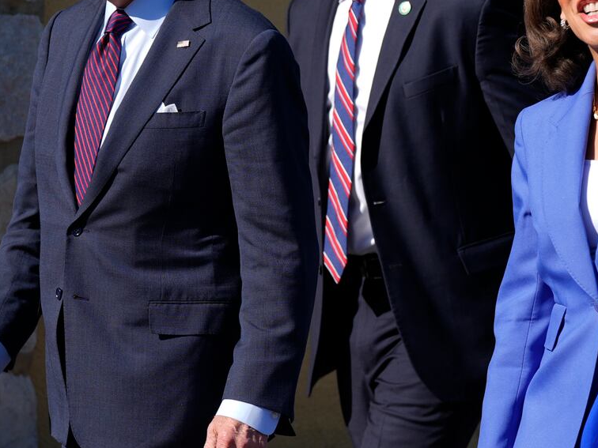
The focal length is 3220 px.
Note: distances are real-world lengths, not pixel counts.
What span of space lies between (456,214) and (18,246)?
1357mm

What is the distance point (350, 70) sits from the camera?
786cm

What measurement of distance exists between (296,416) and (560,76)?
4402 mm

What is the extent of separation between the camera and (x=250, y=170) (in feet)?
19.7

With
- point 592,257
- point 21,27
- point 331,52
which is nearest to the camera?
point 592,257

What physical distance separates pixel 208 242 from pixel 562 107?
724 millimetres

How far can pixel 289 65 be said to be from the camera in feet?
20.5

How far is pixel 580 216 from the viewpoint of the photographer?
5.71 m

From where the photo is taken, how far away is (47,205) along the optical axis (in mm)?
6491

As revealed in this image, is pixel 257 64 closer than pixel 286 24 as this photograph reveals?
Yes

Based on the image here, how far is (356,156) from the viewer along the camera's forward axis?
7.76m

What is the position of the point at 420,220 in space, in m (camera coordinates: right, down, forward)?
(0.29, -0.01, 7.60)

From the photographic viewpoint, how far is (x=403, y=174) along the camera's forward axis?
7635 mm

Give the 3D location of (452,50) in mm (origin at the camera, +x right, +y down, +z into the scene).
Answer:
(368, -419, 7745)

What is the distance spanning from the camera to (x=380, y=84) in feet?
25.4

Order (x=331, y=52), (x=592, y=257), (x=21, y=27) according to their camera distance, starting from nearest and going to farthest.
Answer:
(x=592, y=257)
(x=331, y=52)
(x=21, y=27)

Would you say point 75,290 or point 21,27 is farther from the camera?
point 21,27

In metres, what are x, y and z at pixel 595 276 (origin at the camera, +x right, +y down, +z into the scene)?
(0.52, 0.09, 5.65)

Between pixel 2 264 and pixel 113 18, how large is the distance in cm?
63

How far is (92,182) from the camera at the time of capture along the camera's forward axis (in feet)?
20.2

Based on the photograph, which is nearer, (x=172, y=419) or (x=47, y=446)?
(x=172, y=419)

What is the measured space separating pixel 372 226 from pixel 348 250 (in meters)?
0.19

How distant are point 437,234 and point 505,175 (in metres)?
0.31
